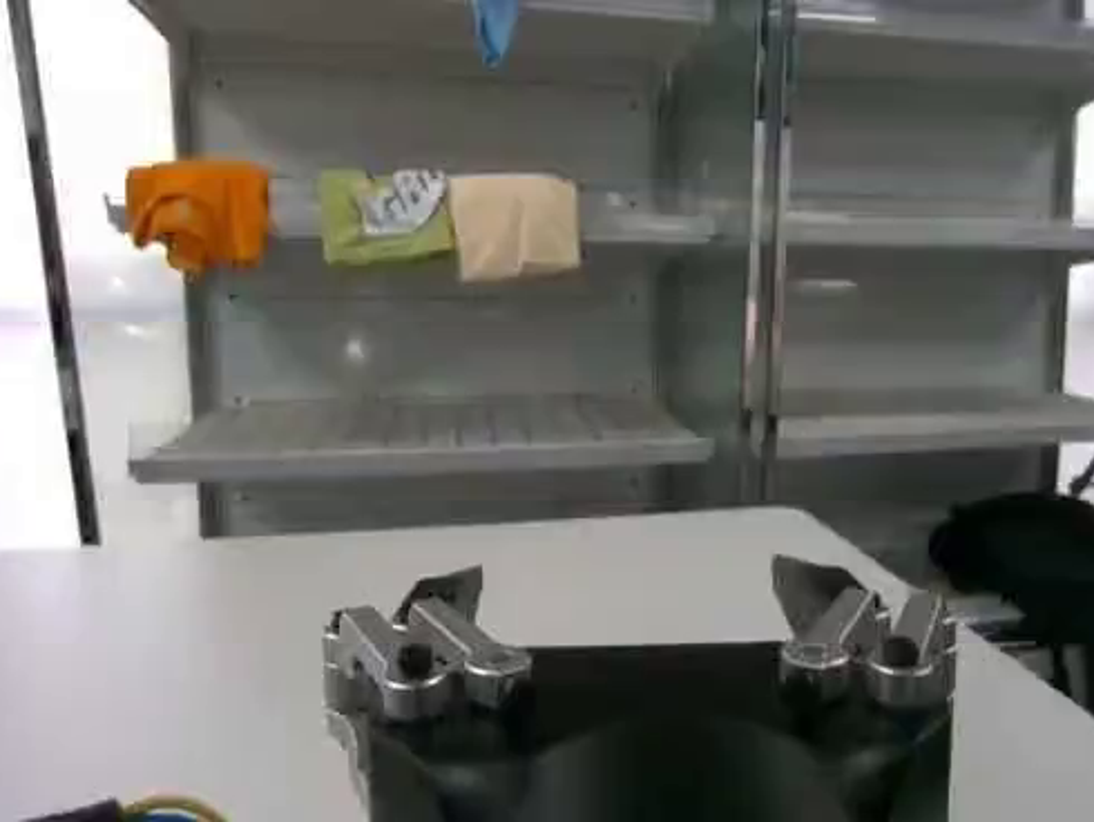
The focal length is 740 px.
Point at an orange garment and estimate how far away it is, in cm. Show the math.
Location: (197, 202)
Edges: (130, 218), (269, 218)
Size in the image = 269 - 130 = 139 px
Actual size: about 18.6 cm
Depth = focal length * actual size / size in the image = 740 * 18.6 / 139 = 99.0 cm
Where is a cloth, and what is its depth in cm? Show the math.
Location: (514, 208)
Edges: (457, 229), (577, 223)
Size in the image = sqrt((577 - 457)^2 + (229 - 223)^2) = 120 px
Actual size: about 18.4 cm
Depth = focal length * actual size / size in the image = 740 * 18.4 / 120 = 113.5 cm
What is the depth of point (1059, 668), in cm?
127.8
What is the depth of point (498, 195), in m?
1.126
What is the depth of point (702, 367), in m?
1.371
